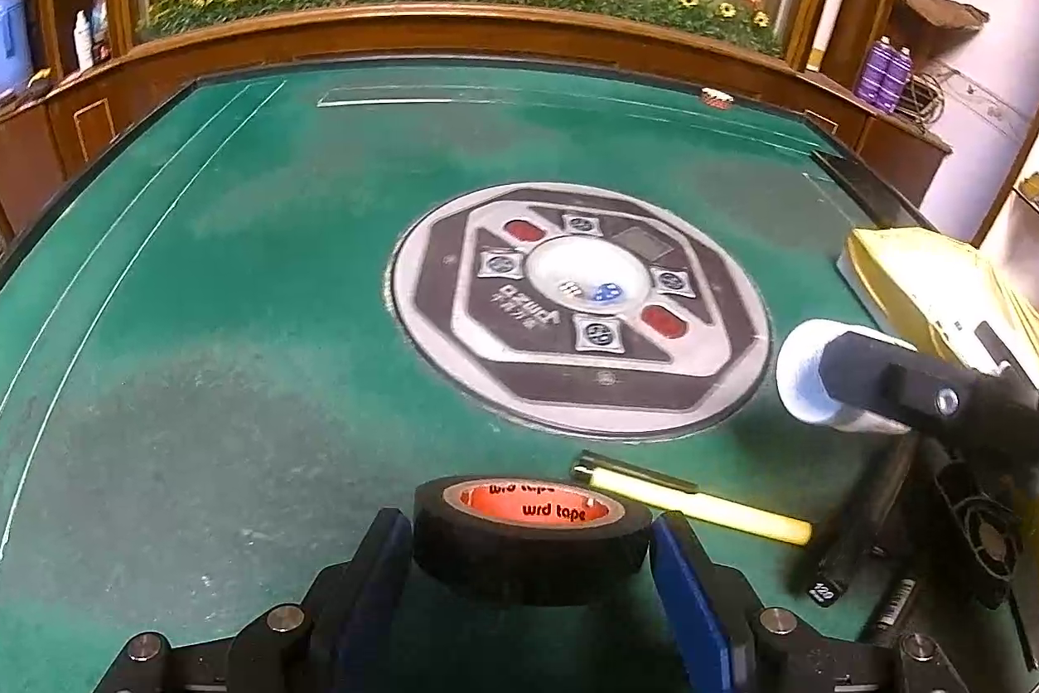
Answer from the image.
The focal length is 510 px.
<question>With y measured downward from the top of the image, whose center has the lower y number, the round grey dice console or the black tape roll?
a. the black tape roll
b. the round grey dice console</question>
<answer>b</answer>
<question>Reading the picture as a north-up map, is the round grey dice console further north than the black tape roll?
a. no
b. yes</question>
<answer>b</answer>
